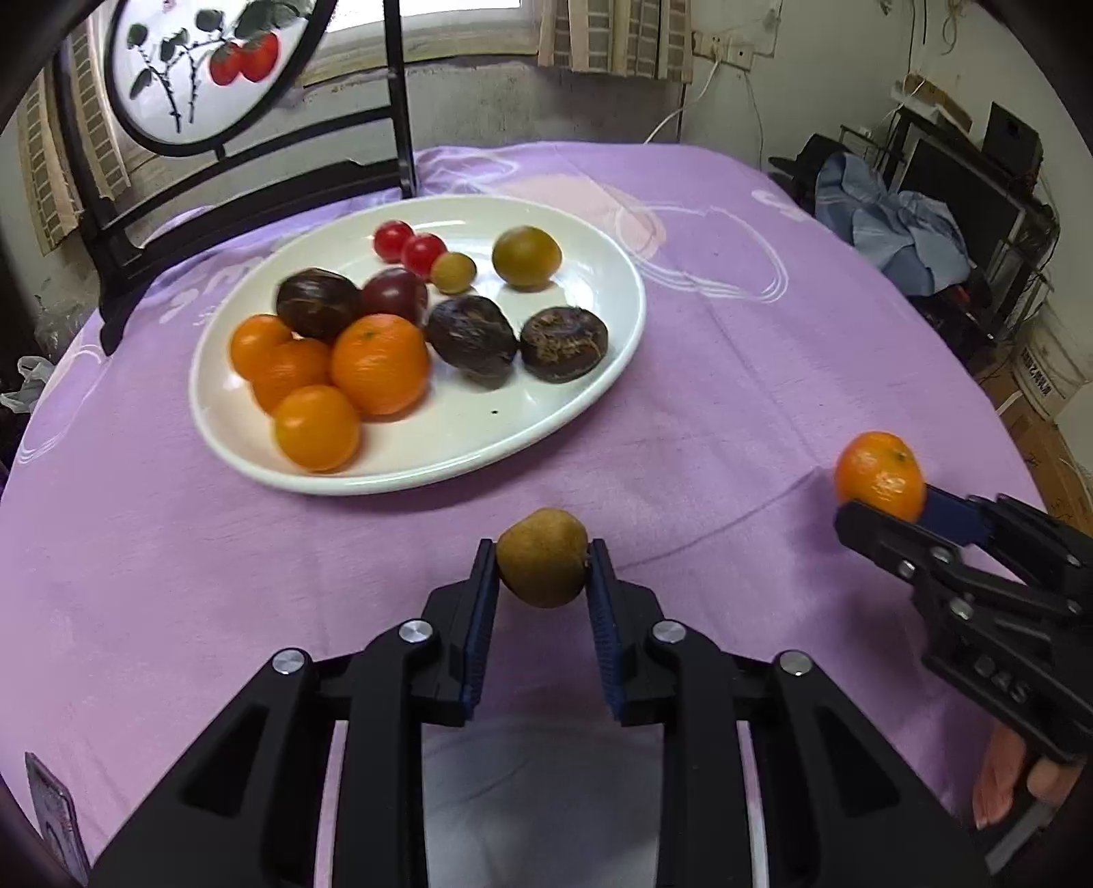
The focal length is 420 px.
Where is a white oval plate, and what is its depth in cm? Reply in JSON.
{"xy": [581, 226], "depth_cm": 24.7}
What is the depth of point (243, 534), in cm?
15.2
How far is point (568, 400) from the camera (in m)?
0.181
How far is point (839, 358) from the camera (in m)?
0.222
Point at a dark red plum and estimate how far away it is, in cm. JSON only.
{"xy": [395, 294], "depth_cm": 19.1}
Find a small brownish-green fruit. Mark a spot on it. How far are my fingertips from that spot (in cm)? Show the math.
Where the fingertips would meet: pixel (539, 558), depth ≈ 13.1 cm
Small brownish-green fruit: pixel (542, 557), depth ≈ 10.8 cm
Forward = object depth - fingertip depth = 10.8 - 13.1 = -2.3 cm
Right of the fingertips ≈ 0.1 cm
Down from the fingertips ≈ -0.6 cm
Distance = √(forward² + right² + down²) = √((-2.3)² + 0.1² + (-0.6)²) = 2.4 cm
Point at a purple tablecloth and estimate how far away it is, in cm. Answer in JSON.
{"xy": [718, 342], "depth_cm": 22.6}
